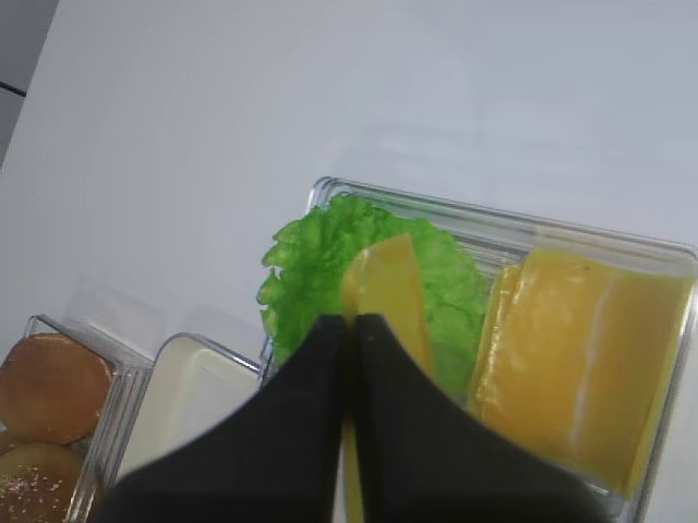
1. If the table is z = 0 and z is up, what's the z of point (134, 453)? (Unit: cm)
Relative to the table, the height of point (134, 453) is 2.1 centimetres.
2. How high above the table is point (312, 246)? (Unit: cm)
Point (312, 246) is 8.0 centimetres above the table.
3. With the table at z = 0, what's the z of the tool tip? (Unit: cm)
The tool tip's height over the table is 21.0 centimetres.
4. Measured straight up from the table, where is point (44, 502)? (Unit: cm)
Relative to the table, the height of point (44, 502) is 5.0 centimetres.
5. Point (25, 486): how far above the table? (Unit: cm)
Relative to the table, the height of point (25, 486) is 6.1 centimetres.
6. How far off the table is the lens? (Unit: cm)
The lens's height over the table is 31.7 centimetres.
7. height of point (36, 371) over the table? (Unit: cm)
Point (36, 371) is 5.3 centimetres above the table.
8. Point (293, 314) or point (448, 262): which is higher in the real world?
The one that's higher is point (293, 314).
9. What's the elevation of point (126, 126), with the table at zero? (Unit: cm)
Point (126, 126) is 0.0 centimetres above the table.
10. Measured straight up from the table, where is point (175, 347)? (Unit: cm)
Point (175, 347) is 1.9 centimetres above the table.
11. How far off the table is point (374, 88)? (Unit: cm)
Point (374, 88) is 0.0 centimetres above the table.
